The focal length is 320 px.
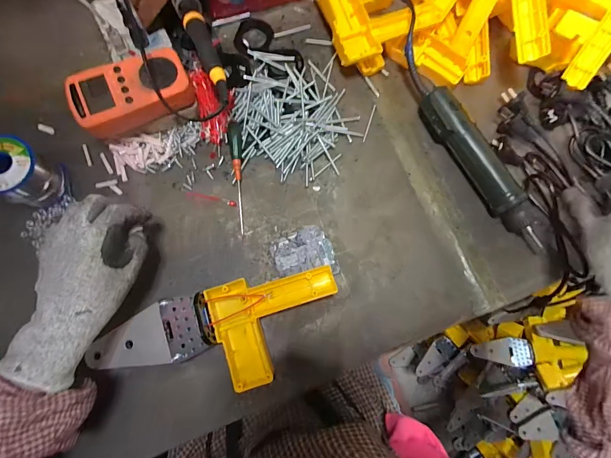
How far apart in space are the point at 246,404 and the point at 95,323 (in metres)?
0.18

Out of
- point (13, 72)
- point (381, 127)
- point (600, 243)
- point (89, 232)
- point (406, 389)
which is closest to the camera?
point (89, 232)

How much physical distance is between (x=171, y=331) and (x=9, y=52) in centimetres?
50.9

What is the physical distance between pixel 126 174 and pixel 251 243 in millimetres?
180

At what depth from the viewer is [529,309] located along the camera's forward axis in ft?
2.78

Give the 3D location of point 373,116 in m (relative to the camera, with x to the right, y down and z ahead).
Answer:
(0.094, -0.157, 0.446)

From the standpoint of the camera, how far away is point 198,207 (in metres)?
0.41

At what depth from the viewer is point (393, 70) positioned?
1.530 ft

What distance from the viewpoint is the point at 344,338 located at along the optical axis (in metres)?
0.39

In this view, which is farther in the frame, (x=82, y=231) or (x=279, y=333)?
(x=279, y=333)

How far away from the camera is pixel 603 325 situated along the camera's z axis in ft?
1.00

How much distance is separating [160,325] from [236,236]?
0.13 m

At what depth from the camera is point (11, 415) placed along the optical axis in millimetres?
240

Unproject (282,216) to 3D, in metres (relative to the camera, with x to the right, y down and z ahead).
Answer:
(-0.030, -0.016, 0.410)

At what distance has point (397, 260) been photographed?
0.41m

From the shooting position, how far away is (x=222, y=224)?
40.4cm

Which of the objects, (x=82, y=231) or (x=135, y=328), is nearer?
(x=82, y=231)

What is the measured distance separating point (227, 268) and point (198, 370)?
0.12 m

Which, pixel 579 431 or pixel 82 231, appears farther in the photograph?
pixel 579 431

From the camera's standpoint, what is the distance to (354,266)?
0.41 m

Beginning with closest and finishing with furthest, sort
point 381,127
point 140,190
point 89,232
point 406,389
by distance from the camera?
point 89,232, point 140,190, point 381,127, point 406,389

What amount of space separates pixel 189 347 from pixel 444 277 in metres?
0.32

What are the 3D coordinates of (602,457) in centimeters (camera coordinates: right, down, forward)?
(28.4, 21.8, 30.6)
